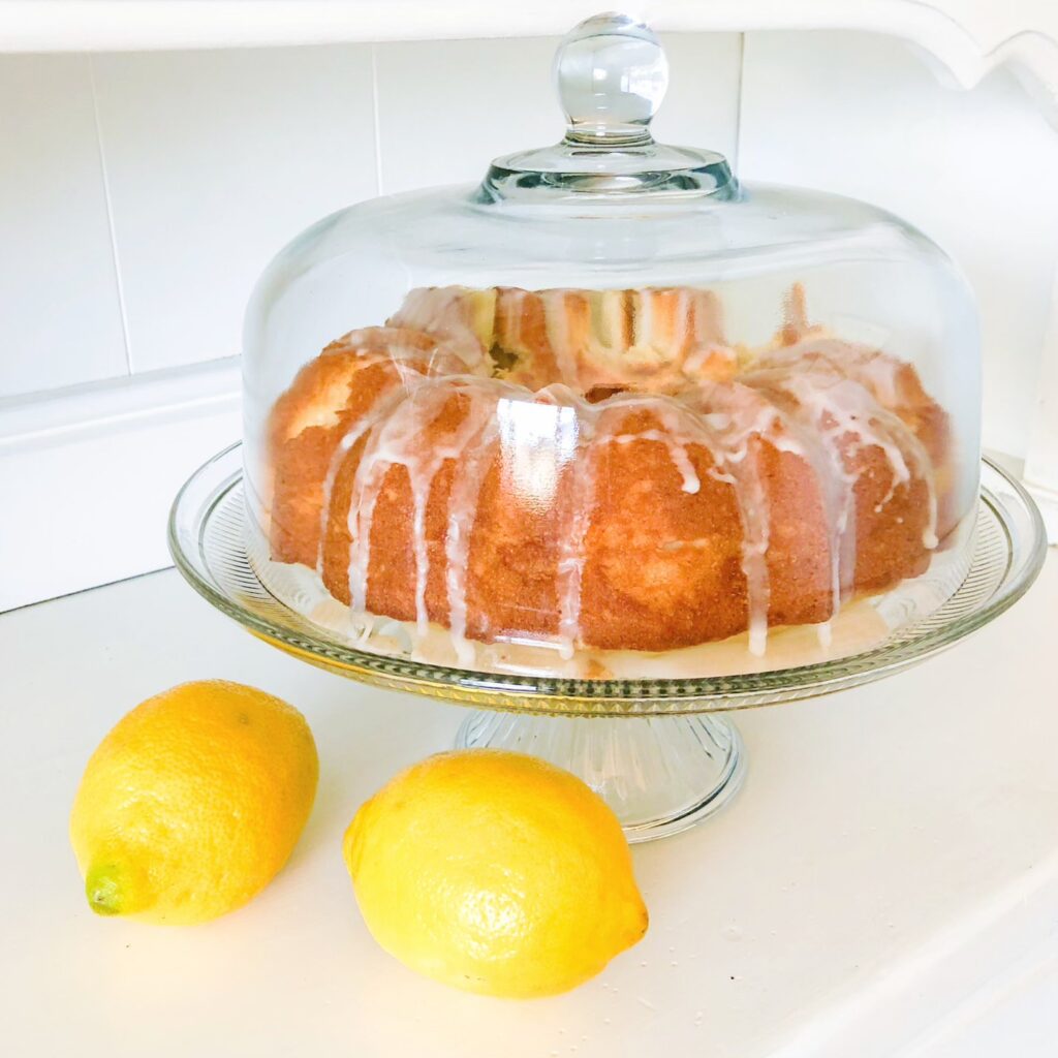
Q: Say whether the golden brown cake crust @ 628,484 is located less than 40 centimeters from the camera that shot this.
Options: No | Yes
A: No
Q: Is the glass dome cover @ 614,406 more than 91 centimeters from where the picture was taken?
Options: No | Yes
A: No
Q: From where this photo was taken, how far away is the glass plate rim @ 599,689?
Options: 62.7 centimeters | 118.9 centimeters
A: 62.7 centimeters
